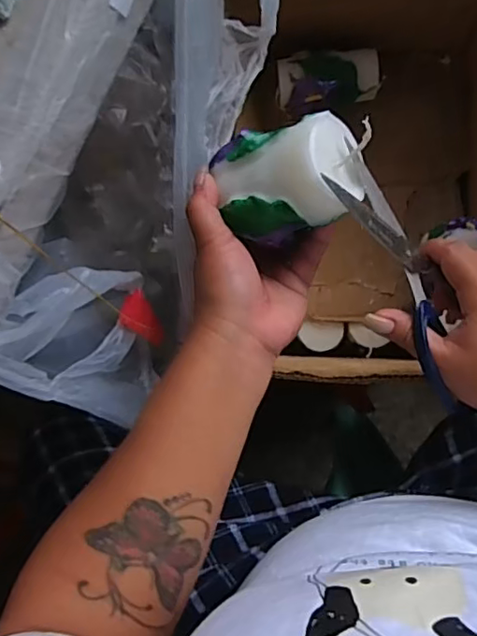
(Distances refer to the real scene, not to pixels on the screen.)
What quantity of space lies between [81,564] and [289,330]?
0.586 feet

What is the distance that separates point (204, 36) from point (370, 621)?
343 millimetres

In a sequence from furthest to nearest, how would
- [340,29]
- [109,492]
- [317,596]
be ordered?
1. [340,29]
2. [109,492]
3. [317,596]

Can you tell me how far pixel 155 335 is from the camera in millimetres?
448

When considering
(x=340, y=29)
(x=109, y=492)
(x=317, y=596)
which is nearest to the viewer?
(x=317, y=596)

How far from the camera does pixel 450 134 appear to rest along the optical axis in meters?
0.631

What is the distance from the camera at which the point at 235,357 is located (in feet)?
1.142

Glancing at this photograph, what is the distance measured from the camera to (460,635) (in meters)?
0.211

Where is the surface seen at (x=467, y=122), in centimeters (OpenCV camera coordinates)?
(25.0, -21.4, 62.6)

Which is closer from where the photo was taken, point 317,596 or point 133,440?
point 317,596

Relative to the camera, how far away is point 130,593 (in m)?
0.303

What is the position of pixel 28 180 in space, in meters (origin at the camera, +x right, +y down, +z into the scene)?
(-0.116, -0.076, 0.311)

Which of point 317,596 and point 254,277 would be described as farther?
point 254,277

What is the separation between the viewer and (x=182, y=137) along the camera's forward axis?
365 millimetres

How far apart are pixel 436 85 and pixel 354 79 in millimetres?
105

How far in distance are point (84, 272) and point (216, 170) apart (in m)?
0.111

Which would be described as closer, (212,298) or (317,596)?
(317,596)

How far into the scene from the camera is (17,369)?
1.105 feet

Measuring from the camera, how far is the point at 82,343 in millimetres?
406

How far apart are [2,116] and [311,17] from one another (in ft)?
1.516

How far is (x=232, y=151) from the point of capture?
14.14 inches

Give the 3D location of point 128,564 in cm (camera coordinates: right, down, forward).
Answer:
(-5.9, 13.2, 30.5)

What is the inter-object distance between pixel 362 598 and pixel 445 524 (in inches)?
5.13
